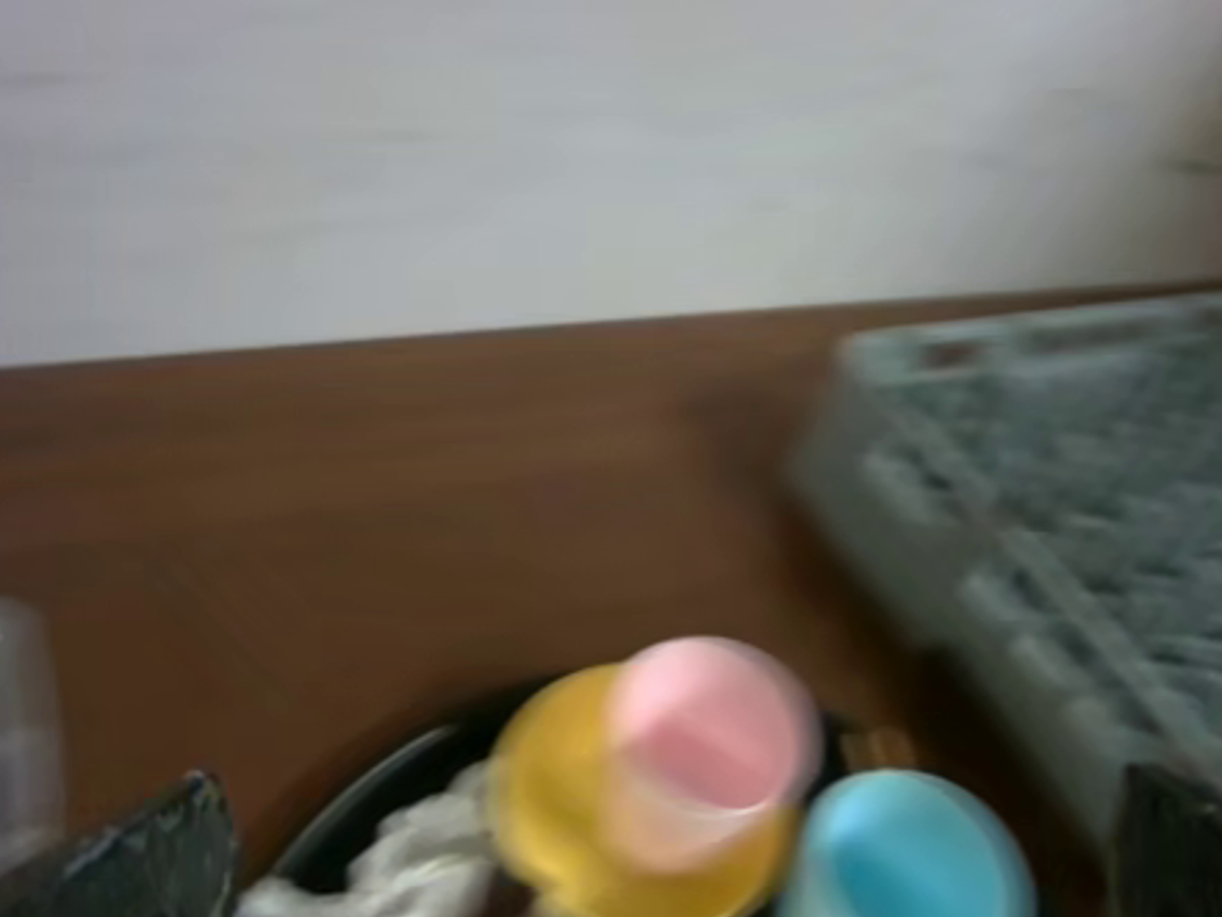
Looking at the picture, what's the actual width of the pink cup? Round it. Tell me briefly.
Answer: Measured across, the pink cup comes to 8 centimetres.
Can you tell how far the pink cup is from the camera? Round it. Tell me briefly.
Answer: Relative to the camera, the pink cup sits at a depth of 36 centimetres.
